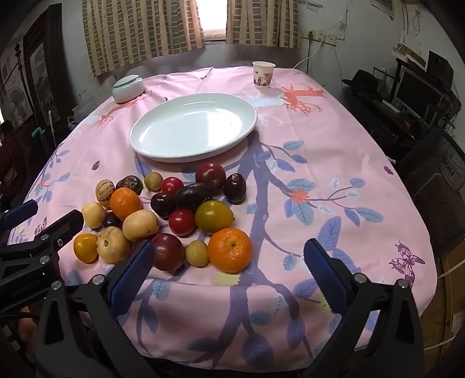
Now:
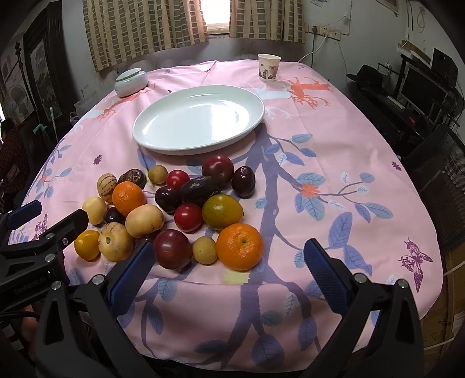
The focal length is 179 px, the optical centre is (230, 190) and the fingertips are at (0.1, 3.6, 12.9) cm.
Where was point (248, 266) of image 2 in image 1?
[237, 268]
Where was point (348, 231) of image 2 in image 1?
[337, 235]
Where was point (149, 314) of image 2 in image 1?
[144, 314]
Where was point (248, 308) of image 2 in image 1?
[237, 308]
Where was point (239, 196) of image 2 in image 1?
[231, 202]
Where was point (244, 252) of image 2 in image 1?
[233, 255]
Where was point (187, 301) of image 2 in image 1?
[180, 301]
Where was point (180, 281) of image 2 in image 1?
[174, 282]
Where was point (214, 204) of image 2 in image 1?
[205, 210]
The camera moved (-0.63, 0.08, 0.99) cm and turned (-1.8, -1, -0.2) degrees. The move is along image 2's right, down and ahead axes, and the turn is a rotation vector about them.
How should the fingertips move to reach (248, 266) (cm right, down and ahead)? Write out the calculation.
Same point in image 1: (237, 268)
Lens distortion: small
With the camera's turn undone = (237, 268) rotated by (1.8, 1, 0.2) degrees = (240, 261)
Disparity in x = 240 − 248 = -8 px, too small to triangulate
Depth ≈ 15.1 cm
Right of the camera ≈ 1.6 cm
Down from the camera ≈ 6.9 cm
Offset = (right, down, depth) − fingertips = (1.6, 6.9, 15.1) − (0.1, 3.6, 12.9) = (1.5, 3.3, 2.2) cm
Would closing now pinch that exact spot? no
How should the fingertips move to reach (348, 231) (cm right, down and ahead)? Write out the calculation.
Same point in image 1: (337, 235)
Lens distortion: too large to triangulate
Depth ≈ 17.2 cm
Right of the camera ≈ 13.8 cm
Down from the camera ≈ 4.8 cm
Offset = (right, down, depth) − fingertips = (13.8, 4.8, 17.2) − (0.1, 3.6, 12.9) = (13.7, 1.2, 4.3) cm
Would closing now pinch that exact spot? no
